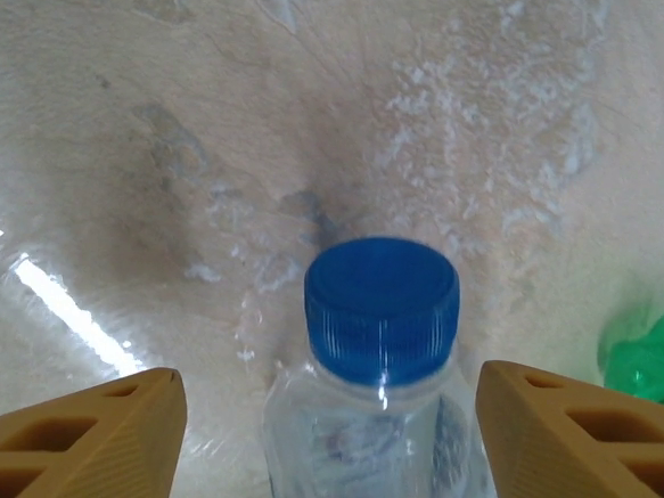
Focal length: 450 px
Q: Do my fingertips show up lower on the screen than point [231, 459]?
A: No.
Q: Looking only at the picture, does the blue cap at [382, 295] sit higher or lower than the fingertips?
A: Higher.
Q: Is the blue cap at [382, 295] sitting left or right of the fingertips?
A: Right.
